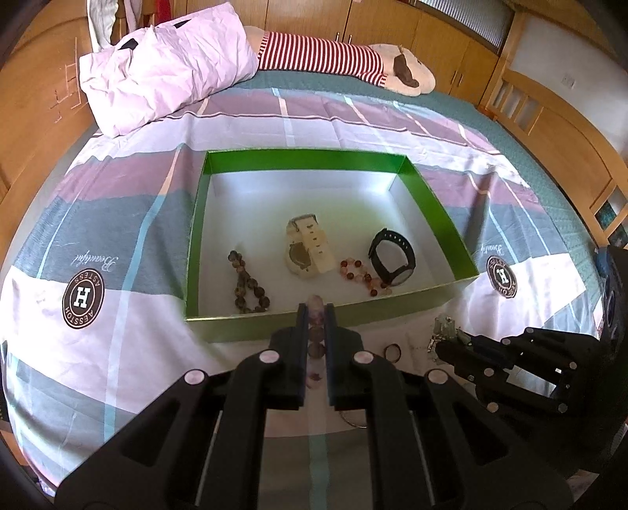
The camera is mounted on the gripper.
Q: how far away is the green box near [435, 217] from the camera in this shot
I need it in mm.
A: ~276 millimeters
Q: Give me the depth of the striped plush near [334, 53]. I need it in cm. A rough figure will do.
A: ~74 centimeters
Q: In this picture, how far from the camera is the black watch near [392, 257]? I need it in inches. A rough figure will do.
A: ~12 inches
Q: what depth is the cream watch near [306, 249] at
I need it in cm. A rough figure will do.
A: ~22 centimeters
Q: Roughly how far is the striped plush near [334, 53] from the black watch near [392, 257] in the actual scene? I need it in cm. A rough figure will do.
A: ~92 centimeters
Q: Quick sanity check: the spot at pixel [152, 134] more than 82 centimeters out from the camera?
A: No
